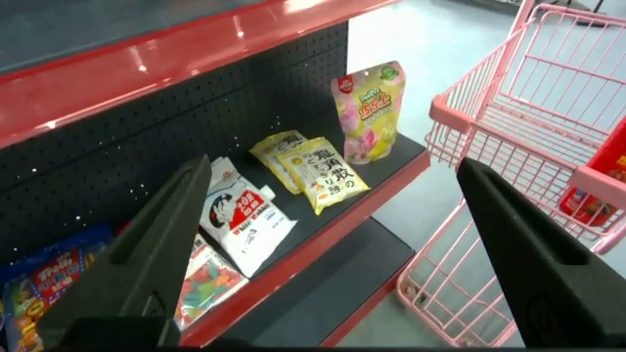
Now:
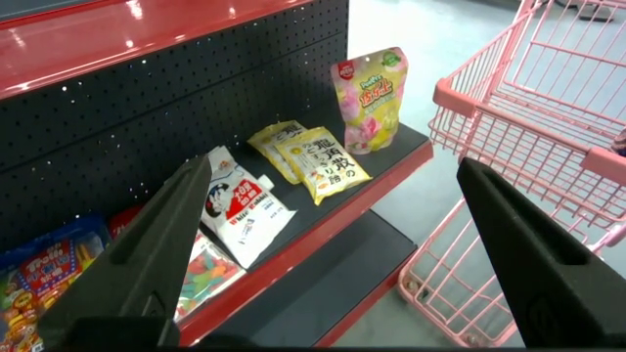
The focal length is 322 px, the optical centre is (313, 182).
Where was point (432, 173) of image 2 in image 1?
[430, 179]
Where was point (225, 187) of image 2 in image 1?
[228, 197]
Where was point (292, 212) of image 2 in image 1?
[294, 222]
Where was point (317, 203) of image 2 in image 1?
[317, 213]
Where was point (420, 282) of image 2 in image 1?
[417, 287]
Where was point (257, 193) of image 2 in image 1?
[259, 203]
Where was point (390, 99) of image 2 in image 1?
[388, 111]
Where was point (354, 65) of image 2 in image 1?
[353, 79]
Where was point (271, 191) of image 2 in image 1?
[273, 201]
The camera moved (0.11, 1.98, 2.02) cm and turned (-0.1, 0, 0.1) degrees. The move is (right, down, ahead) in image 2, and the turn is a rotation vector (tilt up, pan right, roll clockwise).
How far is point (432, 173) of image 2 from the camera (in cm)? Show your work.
Match in image 1: (430, 179)
Lens distortion: small
Corrected for the turn = (430, 179) rotated by (0.1, 0, -0.1) degrees = (430, 178)
Shift in y = 178 - 173 = 5 px, too small to triangulate
Depth ~ 129.7 cm
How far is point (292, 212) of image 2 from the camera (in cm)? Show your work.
Match in image 1: (294, 222)
Lens distortion: small
Corrected for the turn = (294, 222) rotated by (0.1, 0, -0.1) degrees = (294, 221)
Shift in y = 221 - 212 = 9 px, too small to triangulate
Depth ~ 59.0 cm
